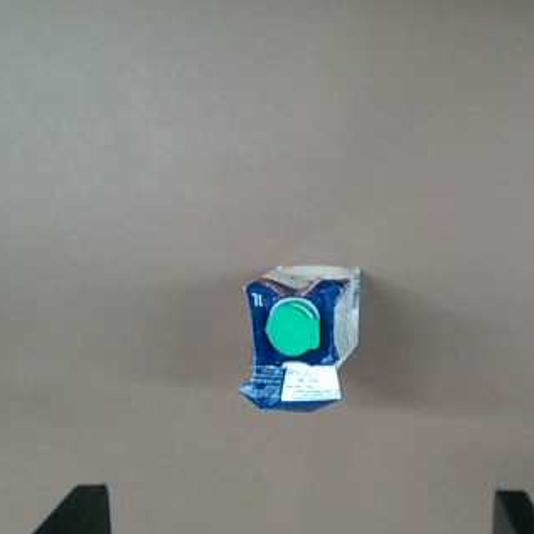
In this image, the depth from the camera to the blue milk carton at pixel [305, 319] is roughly 36.9 cm.
